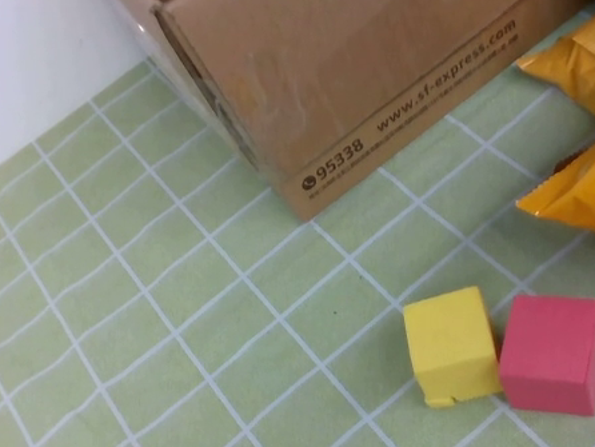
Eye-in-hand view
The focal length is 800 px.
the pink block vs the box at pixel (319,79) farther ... The box.
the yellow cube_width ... 3.5 centimetres.
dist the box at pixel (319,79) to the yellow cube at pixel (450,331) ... 13.5 centimetres.
